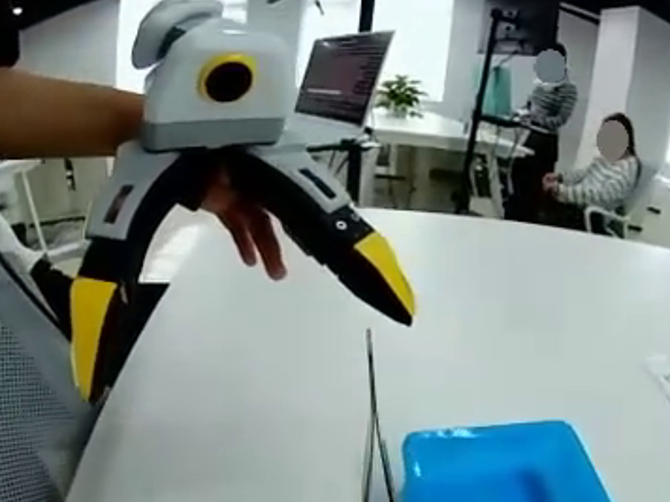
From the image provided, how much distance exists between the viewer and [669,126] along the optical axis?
306.6 centimetres

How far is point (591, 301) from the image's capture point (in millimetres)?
483

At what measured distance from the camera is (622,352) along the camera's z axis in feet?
1.23

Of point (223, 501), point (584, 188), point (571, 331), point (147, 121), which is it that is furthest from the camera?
point (584, 188)

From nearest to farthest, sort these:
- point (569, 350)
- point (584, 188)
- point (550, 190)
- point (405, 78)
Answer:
point (569, 350) → point (584, 188) → point (550, 190) → point (405, 78)

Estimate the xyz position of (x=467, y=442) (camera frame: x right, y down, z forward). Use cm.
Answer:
(8.2, 11.8, 21.6)

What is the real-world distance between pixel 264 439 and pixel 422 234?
0.47 m

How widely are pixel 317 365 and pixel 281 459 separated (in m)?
0.11

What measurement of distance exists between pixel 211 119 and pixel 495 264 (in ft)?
1.61

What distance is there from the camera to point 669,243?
229.2cm

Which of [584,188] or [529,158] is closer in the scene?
[584,188]

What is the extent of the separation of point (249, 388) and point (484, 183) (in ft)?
7.43

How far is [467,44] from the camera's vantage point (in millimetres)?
3674

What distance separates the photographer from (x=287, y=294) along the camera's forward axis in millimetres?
463

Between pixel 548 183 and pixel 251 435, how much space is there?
2.22 m

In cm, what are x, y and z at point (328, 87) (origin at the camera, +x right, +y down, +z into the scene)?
(-2.5, -40.2, 91.6)

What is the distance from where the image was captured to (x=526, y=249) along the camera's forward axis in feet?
2.09

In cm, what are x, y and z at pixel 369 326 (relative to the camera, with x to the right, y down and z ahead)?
(3.6, 7.8, 40.8)

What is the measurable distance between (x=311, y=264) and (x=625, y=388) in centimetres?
41.7

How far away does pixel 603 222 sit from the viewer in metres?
1.79

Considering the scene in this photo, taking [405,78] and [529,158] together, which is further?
[405,78]

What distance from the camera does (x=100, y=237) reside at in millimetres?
160

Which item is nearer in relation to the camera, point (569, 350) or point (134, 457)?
point (134, 457)
